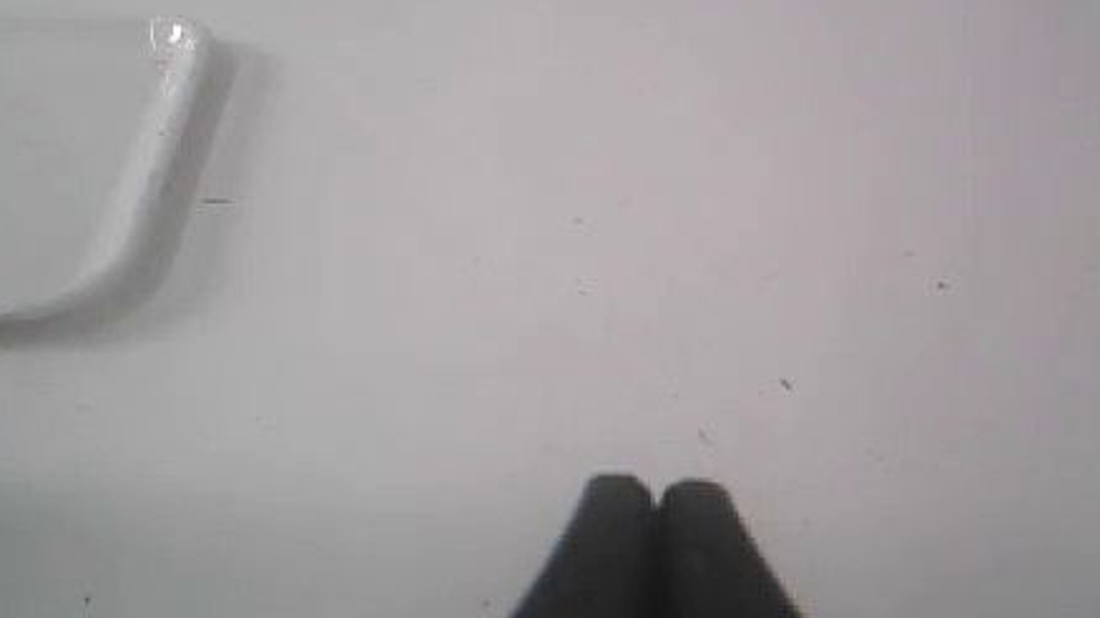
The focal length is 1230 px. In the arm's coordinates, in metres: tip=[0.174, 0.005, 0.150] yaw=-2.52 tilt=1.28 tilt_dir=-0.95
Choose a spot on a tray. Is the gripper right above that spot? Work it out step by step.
Tray: at (144, 184)
Going straight down, the gripper lands: below the picture
Gap right in the picture ~ -0.168 m
Gap up in the picture ~ 0.277 m
Picture right, in the arm's axes = (cos(yaw), sin(yaw)) = (cos(-2.52), sin(-2.52)) = (-0.813, -0.582)
Picture up, in the arm's axes = (-sin(yaw), cos(yaw)) = (0.582, -0.813)
Move = gap right * picture right + gap up * picture up = -0.168 * (-0.813, -0.582) + 0.277 * (0.582, -0.813) = (0.298, -0.127) m
Target = tip + move = (0.174, 0.005) + (0.298, -0.127) = (0.472, -0.122) m
Distance to move = sqrt(0.298**2 + (-0.127)**2) = 0.324 m
Lined up (within 0.02 m)? 0.324 >= 0.02, so no
